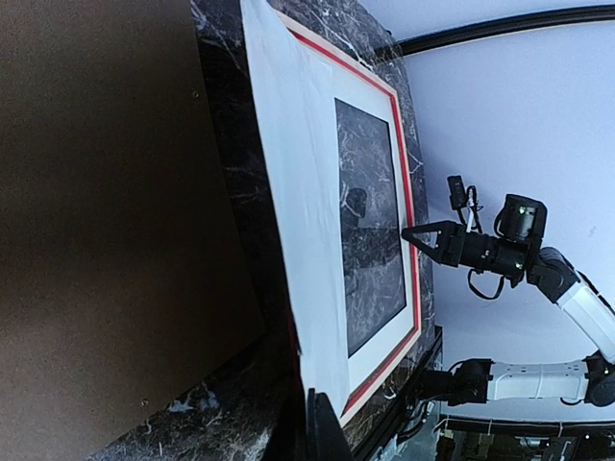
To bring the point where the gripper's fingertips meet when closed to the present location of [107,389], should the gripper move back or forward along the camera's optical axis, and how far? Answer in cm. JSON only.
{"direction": "forward", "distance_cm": 5.7}

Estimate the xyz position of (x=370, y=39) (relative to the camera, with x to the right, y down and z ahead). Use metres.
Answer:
(0.128, -0.345, 0.517)

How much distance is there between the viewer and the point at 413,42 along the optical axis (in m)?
0.710

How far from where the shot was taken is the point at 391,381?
18.83 inches

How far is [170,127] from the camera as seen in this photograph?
0.197 metres

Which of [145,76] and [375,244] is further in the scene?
[375,244]

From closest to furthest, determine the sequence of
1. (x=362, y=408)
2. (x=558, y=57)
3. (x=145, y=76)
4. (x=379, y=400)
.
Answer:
(x=145, y=76), (x=362, y=408), (x=379, y=400), (x=558, y=57)

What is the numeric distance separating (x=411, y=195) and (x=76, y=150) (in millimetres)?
524

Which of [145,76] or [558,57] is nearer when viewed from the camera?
[145,76]

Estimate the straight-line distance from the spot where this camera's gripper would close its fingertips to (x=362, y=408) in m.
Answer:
0.365

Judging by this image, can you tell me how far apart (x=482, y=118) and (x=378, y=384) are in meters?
0.629

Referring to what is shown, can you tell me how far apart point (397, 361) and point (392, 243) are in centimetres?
18.2

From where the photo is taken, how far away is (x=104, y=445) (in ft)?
0.462

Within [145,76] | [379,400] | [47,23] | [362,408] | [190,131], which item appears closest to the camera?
[47,23]

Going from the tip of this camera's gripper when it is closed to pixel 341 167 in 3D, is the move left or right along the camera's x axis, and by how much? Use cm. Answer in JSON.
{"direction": "right", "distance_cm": 4.7}

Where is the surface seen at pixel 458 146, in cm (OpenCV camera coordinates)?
(37.7, -20.1, 70.2)

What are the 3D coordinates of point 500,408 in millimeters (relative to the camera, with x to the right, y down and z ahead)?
(531, 469, 673)

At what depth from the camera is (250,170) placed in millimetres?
260

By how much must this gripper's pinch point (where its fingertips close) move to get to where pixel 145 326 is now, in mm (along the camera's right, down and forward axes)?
(-94, 2, 83)

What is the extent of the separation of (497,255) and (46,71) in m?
0.556

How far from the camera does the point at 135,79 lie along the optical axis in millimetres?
175

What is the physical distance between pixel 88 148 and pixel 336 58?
316 millimetres

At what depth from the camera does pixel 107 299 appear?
0.518ft

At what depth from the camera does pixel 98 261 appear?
15.5 centimetres

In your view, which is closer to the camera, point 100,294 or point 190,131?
point 100,294

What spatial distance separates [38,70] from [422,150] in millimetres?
776

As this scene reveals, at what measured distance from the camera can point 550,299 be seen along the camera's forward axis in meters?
0.396
